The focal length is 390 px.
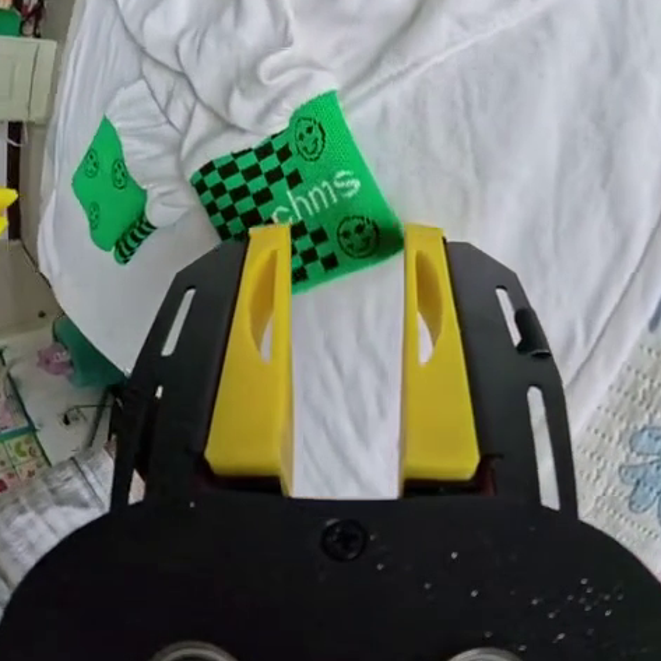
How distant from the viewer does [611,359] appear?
195mm

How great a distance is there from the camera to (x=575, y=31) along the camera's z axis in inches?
5.41

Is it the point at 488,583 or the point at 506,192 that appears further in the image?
the point at 506,192

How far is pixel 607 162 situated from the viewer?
159mm

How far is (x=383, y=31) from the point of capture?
0.616ft

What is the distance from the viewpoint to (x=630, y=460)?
0.20 meters

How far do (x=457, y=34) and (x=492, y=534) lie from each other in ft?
0.75

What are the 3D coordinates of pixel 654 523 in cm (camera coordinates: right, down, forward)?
(20.9, 14.4, 19.8)

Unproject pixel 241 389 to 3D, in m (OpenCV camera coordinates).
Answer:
(-0.018, 0.012, 0.078)

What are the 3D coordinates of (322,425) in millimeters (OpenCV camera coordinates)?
(-7, 77, 319)

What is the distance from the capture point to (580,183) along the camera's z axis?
0.17 metres

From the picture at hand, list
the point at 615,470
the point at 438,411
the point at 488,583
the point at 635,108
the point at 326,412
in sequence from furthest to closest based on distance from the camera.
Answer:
the point at 326,412 → the point at 615,470 → the point at 635,108 → the point at 438,411 → the point at 488,583

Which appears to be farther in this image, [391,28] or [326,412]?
[326,412]

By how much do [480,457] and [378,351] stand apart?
0.20 metres

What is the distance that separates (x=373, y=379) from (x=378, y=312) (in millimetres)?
50

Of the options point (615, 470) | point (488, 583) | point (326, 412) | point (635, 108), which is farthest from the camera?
point (326, 412)

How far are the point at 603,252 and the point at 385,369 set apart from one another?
0.514ft

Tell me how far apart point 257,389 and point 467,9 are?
0.22 meters

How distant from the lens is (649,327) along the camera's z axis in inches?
6.97

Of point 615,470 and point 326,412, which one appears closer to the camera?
point 615,470

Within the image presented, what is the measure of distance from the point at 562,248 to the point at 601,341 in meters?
0.06

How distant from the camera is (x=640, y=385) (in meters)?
0.19

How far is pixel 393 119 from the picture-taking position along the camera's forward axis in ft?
0.68
